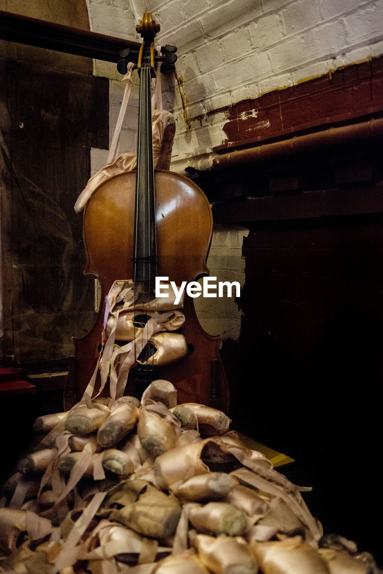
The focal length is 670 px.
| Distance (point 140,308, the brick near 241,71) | 0.91 metres. |
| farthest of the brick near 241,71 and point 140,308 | The brick near 241,71. |
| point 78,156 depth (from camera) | 2.46 metres. |
